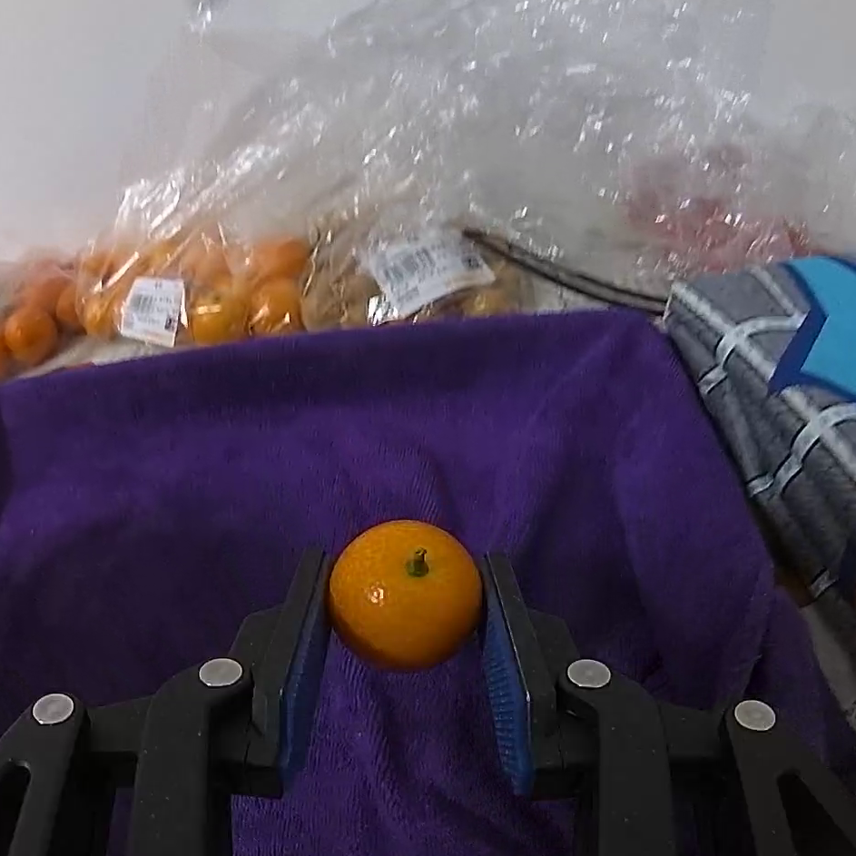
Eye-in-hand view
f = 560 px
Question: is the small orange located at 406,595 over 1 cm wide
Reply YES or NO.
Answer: YES.

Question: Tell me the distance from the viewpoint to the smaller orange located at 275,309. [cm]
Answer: 28.1

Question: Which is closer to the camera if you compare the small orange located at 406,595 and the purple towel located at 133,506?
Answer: small orange

